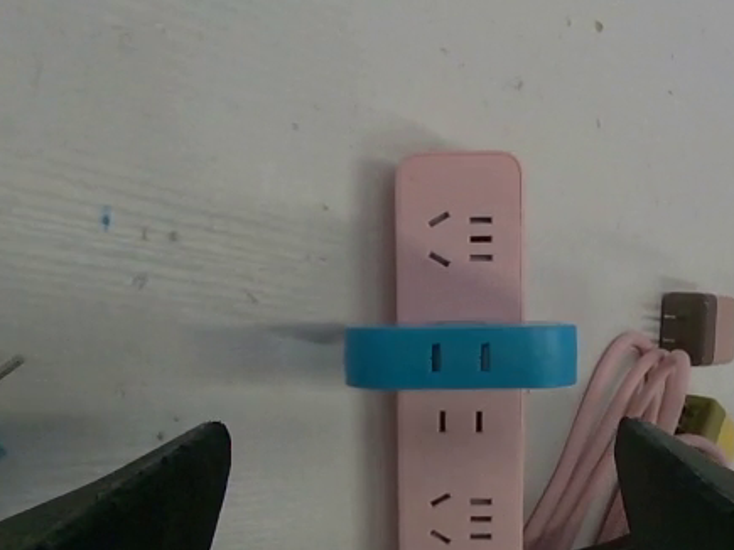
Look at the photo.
Query: Forward gap along the tool axis between gripper tips and the pink power strip seen at (458, 231)? Answer in centimeters. Just the number.
Result: 8.9
Query: The pink power strip seen at (458, 231), left or right of the fingertips, and how much? Answer in centimeters. Just the number. Use signs: + is right.
Result: 0.8
